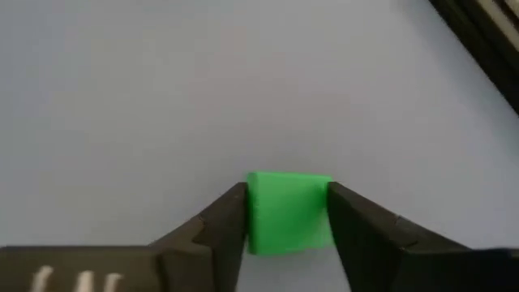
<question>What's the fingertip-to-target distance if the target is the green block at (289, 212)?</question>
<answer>That's about 1.3 cm.</answer>
